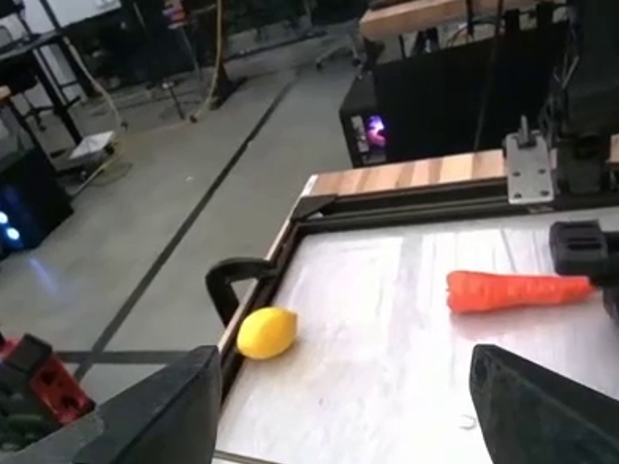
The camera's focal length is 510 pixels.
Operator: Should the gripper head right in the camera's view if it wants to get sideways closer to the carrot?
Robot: yes
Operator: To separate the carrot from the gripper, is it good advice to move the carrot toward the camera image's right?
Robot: yes
